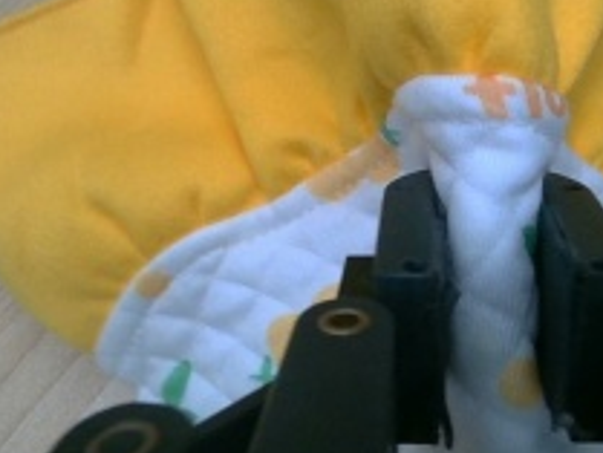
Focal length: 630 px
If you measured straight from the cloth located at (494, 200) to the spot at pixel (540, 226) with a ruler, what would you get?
8 mm.
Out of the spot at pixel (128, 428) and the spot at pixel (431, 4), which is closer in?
The spot at pixel (128, 428).
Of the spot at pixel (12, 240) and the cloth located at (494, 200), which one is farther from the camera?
The spot at pixel (12, 240).
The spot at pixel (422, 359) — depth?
76 mm.
